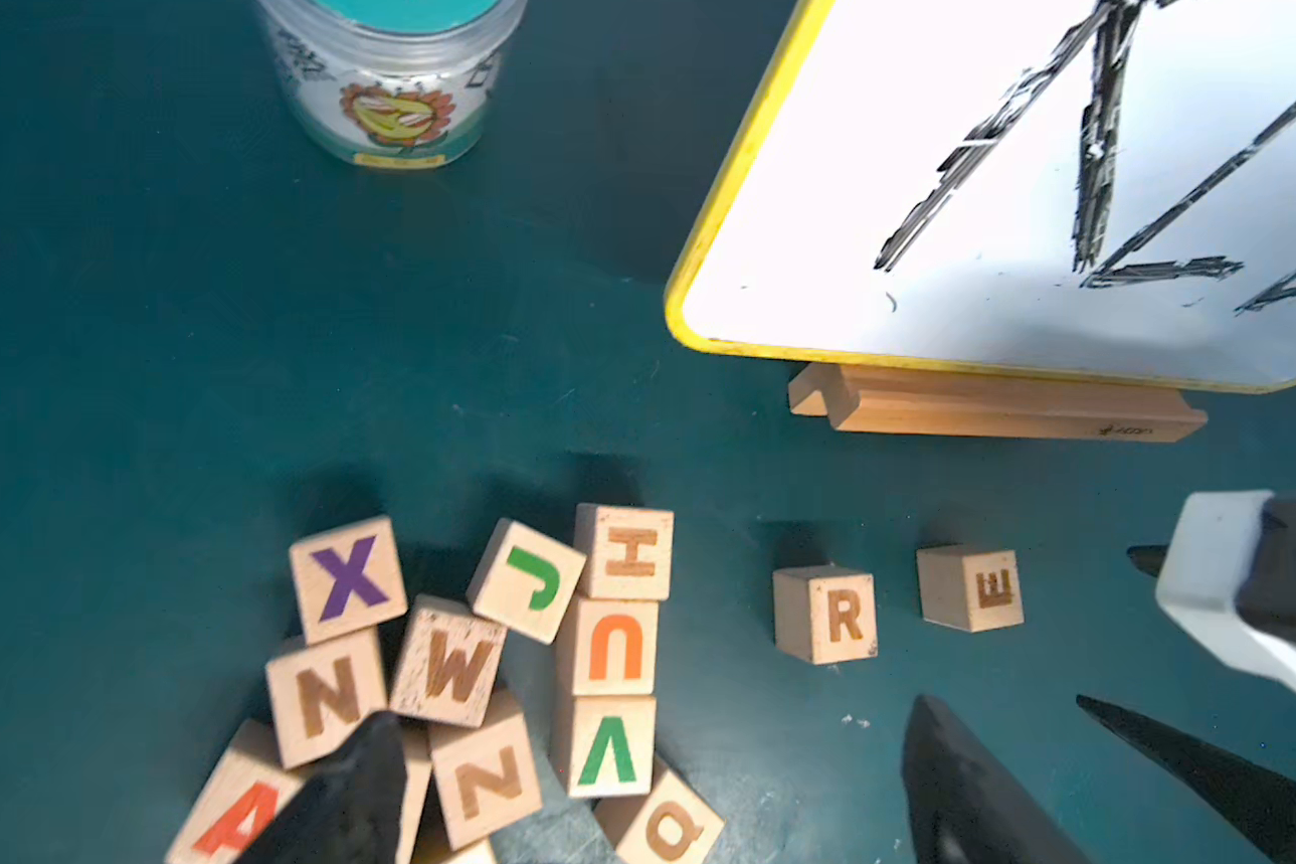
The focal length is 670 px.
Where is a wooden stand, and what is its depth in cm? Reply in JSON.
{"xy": [865, 398], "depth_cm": 24.5}
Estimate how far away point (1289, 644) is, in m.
0.14
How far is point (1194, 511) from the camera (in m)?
0.17
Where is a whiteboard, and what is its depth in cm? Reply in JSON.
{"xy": [1214, 13], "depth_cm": 16.0}
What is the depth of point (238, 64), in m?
0.25
